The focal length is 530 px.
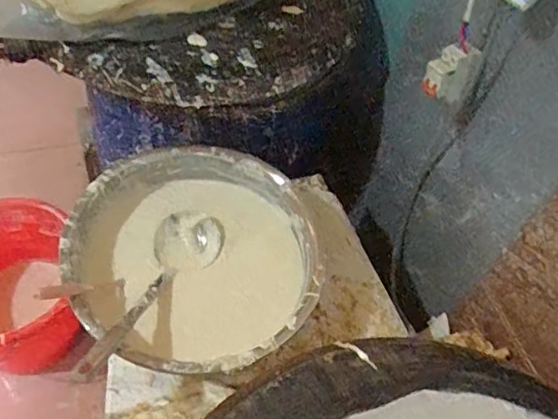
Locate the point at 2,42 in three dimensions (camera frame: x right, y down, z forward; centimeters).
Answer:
(-49.0, -29.7, 92.0)

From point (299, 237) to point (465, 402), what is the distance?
418 mm

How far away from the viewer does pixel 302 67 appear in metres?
0.94

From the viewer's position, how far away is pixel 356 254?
97.4cm

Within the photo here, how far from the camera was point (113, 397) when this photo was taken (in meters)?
0.76

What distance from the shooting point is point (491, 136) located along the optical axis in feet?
2.80

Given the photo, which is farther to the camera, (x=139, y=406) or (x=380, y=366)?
(x=139, y=406)

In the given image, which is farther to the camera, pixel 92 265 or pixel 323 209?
pixel 323 209

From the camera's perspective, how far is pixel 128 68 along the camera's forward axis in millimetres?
856

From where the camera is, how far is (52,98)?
1.64 meters

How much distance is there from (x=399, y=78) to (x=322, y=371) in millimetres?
683

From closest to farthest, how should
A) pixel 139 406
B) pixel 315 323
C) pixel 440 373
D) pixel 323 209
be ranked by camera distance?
pixel 440 373
pixel 139 406
pixel 315 323
pixel 323 209

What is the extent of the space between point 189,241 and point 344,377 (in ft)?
1.43

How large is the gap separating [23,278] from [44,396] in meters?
0.31

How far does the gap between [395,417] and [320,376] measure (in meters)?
0.08

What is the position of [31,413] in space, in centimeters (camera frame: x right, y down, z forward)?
(-62.3, 51.3, 130.7)

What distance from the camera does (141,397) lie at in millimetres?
765

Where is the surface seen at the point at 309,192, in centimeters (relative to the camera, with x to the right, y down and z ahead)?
(6.0, -3.3, 103.7)

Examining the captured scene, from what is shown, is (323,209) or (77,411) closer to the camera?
(323,209)

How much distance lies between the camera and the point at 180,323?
2.939 feet

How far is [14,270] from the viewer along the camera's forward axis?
1.38 m

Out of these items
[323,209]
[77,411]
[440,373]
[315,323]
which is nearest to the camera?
[440,373]

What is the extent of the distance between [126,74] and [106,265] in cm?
31.1
